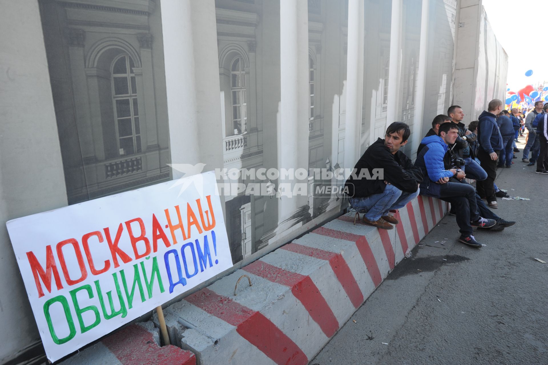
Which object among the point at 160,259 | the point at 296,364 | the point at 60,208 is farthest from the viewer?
the point at 296,364

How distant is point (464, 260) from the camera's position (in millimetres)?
4781

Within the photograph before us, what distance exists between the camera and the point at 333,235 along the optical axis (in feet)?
13.3

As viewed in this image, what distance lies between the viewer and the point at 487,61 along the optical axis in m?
12.6

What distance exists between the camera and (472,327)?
3.39m

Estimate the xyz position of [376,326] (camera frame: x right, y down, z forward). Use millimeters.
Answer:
(951, 1339, 3461)

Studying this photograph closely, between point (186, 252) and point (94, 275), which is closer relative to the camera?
point (94, 275)

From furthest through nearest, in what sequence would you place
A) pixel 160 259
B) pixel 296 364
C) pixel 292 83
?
pixel 292 83
pixel 296 364
pixel 160 259

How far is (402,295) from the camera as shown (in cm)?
399

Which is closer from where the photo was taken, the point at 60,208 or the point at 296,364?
the point at 60,208

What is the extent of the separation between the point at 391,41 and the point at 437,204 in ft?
9.12

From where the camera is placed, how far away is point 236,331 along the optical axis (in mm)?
2385

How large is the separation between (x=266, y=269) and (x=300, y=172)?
1.17 meters

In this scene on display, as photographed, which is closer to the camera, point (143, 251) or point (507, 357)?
point (143, 251)

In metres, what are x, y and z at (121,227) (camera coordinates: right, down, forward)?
(-0.87, 0.26, 2.13)

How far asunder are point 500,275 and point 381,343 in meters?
2.10

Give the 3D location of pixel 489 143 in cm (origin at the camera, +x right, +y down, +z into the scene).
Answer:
(408, -74, 705)

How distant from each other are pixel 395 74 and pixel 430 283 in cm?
343

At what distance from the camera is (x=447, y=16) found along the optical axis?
8.66 m

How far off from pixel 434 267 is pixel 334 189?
156cm

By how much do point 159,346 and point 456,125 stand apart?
5.37m

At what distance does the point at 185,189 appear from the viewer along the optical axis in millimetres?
2516

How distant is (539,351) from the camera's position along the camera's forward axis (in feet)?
9.95
